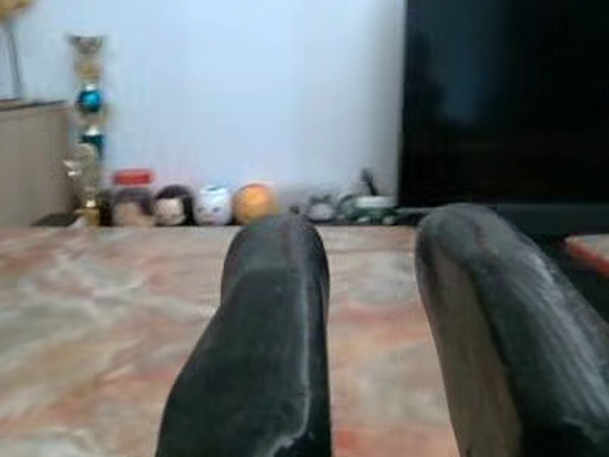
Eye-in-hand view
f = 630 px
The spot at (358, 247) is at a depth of 887 mm.
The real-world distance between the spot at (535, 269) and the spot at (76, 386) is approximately 481 mm.
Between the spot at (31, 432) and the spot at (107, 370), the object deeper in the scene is the spot at (107, 370).
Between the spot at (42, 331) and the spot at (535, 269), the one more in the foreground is the spot at (535, 269).
